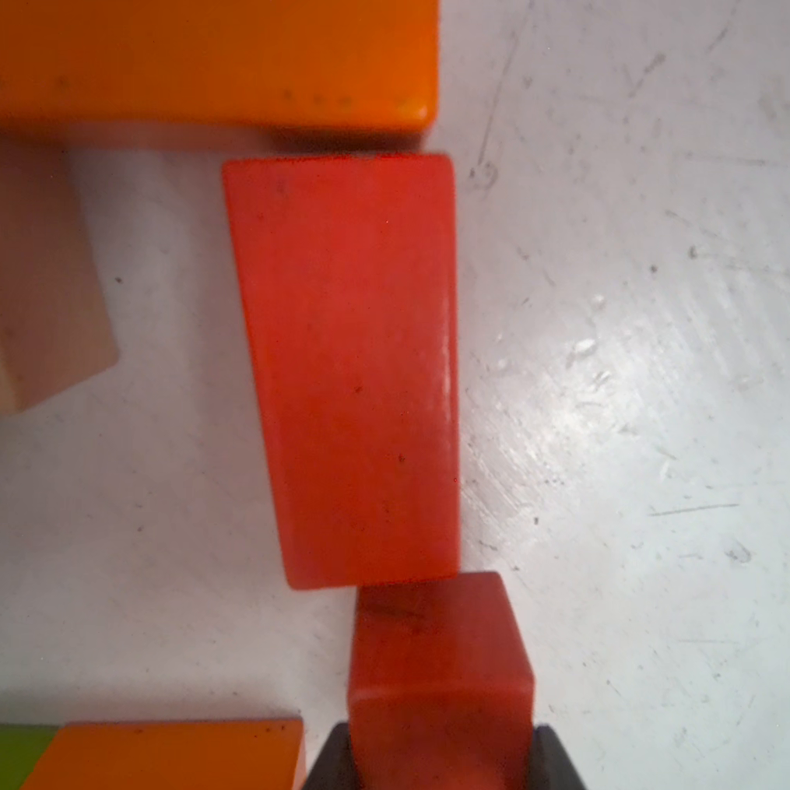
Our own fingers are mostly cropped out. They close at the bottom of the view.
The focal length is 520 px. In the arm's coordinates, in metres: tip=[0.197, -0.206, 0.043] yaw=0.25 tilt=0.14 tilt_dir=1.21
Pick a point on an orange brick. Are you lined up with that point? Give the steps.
Orange brick: at (61, 69)
Going straight down, the gripper lands at: (435, 754)
Gap right in the picture ≈ -0.043 m
Gap up in the picture ≈ 0.099 m
Picture right, in the arm's axes = (cos(yaw), sin(yaw)) = (cos(0.25), sin(0.25)) = (0.969, 0.247)
Picture up, in the arm's axes = (-sin(yaw), cos(yaw)) = (-0.247, 0.969)
Move = gap right × picture right + gap up × picture up = -0.043 × (0.969, 0.247) + 0.099 × (-0.247, 0.969) = (-0.066, 0.085) m
Target = tip + move = (0.197, -0.206) + (-0.066, 0.085) = (0.131, -0.121) m
Length of the move = √((-0.066)² + 0.085²) = 0.108 m
Lined up (within 0.02 m)? 0.108 ≥ 0.02, so no
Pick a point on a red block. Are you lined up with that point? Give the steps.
Red block: at (341, 228)
Going straight down, the gripper lands at: (435, 754)
Gap right in the picture ≈ -0.012 m
Gap up in the picture ≈ 0.083 m
Picture right, in the arm's axes = (cos(yaw), sin(yaw)) = (cos(0.25), sin(0.25)) = (0.969, 0.247)
Picture up, in the arm's axes = (-sin(yaw), cos(yaw)) = (-0.247, 0.969)
Move = gap right × picture right + gap up × picture up = -0.012 × (0.969, 0.247) + 0.083 × (-0.247, 0.969) = (-0.032, 0.077) m
Target = tip + move = (0.197, -0.206) + (-0.032, 0.077) = (0.165, -0.129) m
Length of the move = √((-0.032)² + 0.077²) = 0.083 m
Lined up (within 0.02 m)? 0.083 ≥ 0.02, so no
